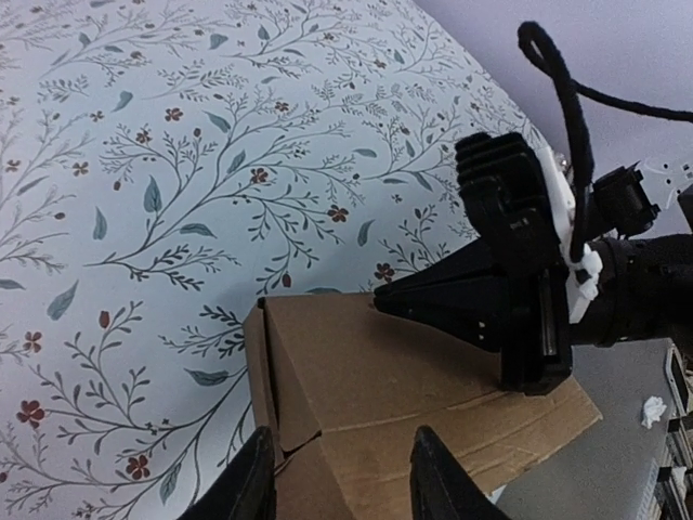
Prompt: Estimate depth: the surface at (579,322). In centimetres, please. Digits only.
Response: 15.1

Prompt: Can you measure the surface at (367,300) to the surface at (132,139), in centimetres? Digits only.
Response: 22.4

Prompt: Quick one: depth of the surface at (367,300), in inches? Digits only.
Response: 8.8

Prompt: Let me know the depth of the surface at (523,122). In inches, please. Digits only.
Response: 21.9

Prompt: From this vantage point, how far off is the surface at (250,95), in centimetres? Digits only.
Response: 32.3

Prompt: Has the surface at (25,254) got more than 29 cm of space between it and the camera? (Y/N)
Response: N.

